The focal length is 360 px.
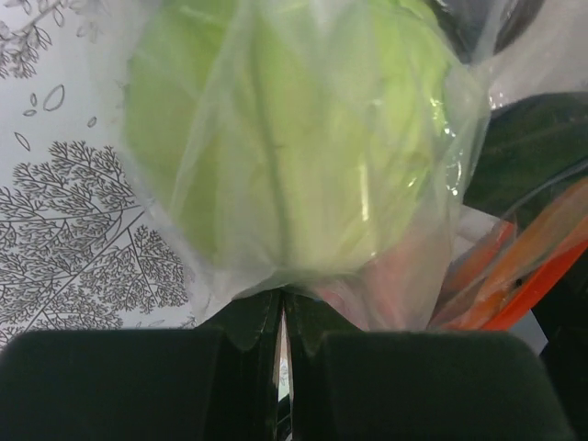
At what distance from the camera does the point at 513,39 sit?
0.610 ft

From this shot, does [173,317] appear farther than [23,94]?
Yes

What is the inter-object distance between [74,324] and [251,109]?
0.475 feet

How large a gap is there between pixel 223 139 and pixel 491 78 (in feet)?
0.488

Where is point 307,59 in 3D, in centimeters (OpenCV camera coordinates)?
(0.8, -6.5, 14.2)

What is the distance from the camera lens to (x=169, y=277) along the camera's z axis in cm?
19.3

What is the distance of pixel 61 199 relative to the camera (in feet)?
0.493

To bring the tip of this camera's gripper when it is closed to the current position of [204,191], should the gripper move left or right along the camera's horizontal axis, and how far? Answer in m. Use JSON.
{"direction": "left", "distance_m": 0.034}

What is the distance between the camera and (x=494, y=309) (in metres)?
0.199

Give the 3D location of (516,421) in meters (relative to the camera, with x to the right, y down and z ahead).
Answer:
(0.019, 0.016, 0.029)

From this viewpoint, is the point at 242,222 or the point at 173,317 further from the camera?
the point at 173,317

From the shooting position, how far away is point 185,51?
0.437 feet

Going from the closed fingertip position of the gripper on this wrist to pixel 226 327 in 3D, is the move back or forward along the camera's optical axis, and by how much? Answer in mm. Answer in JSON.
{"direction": "back", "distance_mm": 71}

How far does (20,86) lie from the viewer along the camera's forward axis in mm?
124

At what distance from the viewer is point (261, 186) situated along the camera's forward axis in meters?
0.151

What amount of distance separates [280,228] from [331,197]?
0.084 ft

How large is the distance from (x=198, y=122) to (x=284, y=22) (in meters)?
0.050

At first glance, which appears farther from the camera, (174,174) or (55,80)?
(174,174)

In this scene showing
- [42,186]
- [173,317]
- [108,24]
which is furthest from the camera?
[173,317]

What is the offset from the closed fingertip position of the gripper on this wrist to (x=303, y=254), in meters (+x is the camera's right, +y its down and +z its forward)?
(0.009, -0.004, 0.014)

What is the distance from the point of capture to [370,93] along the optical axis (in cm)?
15.1

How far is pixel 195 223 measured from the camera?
6.34 inches

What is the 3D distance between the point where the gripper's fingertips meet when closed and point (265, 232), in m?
0.018

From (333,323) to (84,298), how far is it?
0.150 m

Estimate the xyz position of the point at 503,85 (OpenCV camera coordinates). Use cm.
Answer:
(11.9, -7.6, 19.6)

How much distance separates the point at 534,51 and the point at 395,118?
4.21 inches

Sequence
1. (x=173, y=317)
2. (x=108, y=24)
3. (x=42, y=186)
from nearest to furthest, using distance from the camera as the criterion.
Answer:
(x=108, y=24) → (x=42, y=186) → (x=173, y=317)
